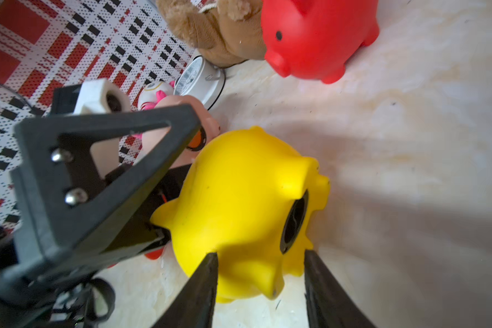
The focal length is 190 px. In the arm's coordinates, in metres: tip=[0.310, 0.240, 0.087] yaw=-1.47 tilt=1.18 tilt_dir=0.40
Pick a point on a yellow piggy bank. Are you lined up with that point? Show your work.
Yellow piggy bank: at (254, 189)
Spot straight below the gripper: (259, 267)
Error right in the picture ≈ 0.008 m (measured in the arm's xy plane; from this camera angle, the point appears left of the landing spot)
Error up in the picture ≈ 0.032 m
Picture right, in the arm's axes = (cos(yaw), sin(yaw)) = (cos(-1.47), sin(-1.47)) = (0.101, -0.995)
Picture up, in the arm's axes = (-sin(yaw), cos(yaw)) = (0.995, 0.101)
Move = error right * picture right + error up * picture up = 0.008 * (0.101, -0.995) + 0.032 * (0.995, 0.101) = (0.033, -0.005) m
Goal = tip + move = (0.310, 0.240) + (0.033, -0.005) = (0.343, 0.235) m
Distance to move = sqrt(0.033^2 + (-0.005)^2) = 0.033 m
Lined up (within 0.02 m)? 0.033 >= 0.02, so no
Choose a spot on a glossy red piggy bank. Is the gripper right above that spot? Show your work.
Glossy red piggy bank: at (315, 32)
Spot straight below the gripper: (259, 267)
Error right in the picture ≈ 0.060 m
Error up in the picture ≈ 0.167 m
Picture right, in the arm's axes = (cos(yaw), sin(yaw)) = (cos(-1.47), sin(-1.47)) = (0.101, -0.995)
Picture up, in the arm's axes = (-sin(yaw), cos(yaw)) = (0.995, 0.101)
Move = error right * picture right + error up * picture up = 0.060 * (0.101, -0.995) + 0.167 * (0.995, 0.101) = (0.172, -0.043) m
Goal = tip + move = (0.310, 0.240) + (0.172, -0.043) = (0.482, 0.197) m
Distance to move = sqrt(0.172^2 + (-0.043)^2) = 0.177 m
Lined up (within 0.02 m)? 0.177 >= 0.02, so no
